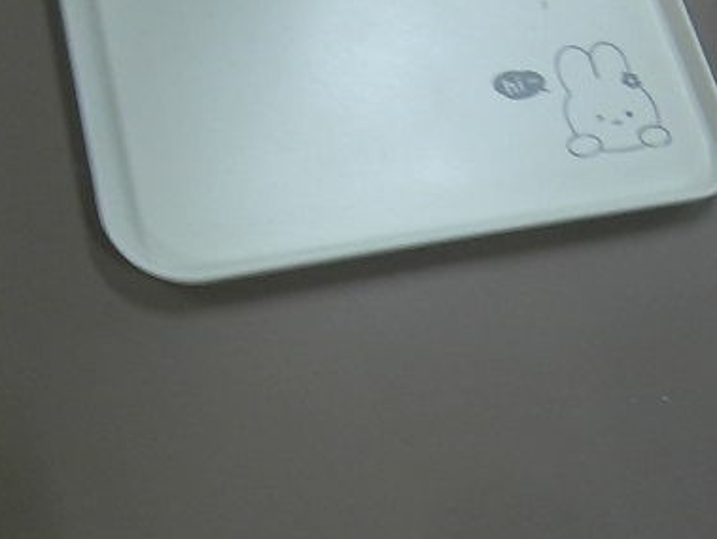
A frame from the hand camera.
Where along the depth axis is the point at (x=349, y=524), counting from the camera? 13in.
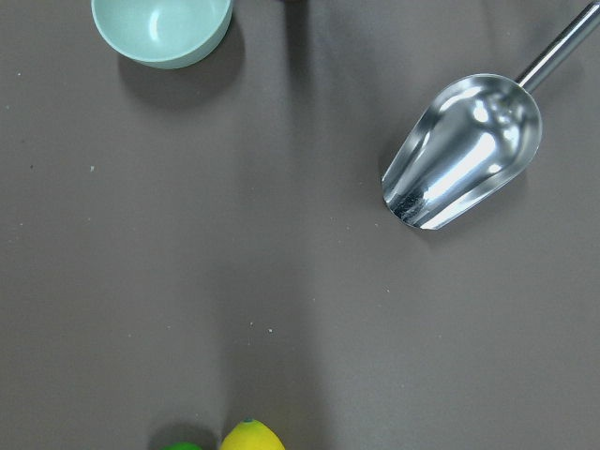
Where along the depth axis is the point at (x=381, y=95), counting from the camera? 17in.
